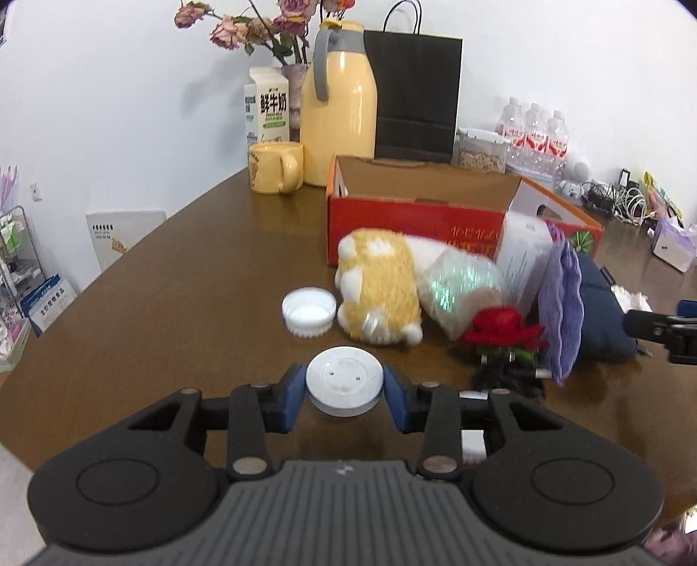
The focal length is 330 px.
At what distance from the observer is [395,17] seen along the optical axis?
54.6cm

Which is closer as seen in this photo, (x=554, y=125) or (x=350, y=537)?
(x=350, y=537)

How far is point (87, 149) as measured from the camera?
78.3 cm

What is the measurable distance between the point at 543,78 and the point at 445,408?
870 millimetres

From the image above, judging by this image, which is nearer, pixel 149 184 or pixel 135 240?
pixel 149 184

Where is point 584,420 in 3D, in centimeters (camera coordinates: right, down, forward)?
(16.7, 9.1, 16.9)

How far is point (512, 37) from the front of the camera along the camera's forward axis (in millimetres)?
525

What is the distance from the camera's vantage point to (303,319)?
230 millimetres

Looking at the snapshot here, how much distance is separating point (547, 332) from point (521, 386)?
0.041 m

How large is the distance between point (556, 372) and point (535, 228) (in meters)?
0.122

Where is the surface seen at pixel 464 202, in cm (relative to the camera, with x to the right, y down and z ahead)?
(19.9, -14.9, 50.6)

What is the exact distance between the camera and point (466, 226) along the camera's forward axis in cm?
29.4

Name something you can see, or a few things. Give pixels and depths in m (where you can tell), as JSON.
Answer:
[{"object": "open red cardboard box", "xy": [418, 218], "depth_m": 0.289}, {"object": "wooden table", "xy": [174, 296], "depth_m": 0.272}, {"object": "clear crinkly bag", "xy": [462, 294]}, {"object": "purple knit pouch", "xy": [562, 314], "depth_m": 0.174}, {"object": "yellow thermos", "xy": [338, 105], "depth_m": 0.475}, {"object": "white round lid", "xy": [344, 379], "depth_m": 0.143}]

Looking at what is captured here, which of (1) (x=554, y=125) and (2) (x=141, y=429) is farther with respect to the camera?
(1) (x=554, y=125)

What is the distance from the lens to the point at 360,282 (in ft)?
0.683

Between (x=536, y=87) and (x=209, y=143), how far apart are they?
87.3cm

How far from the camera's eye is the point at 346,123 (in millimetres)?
495

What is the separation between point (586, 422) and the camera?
16.7 centimetres
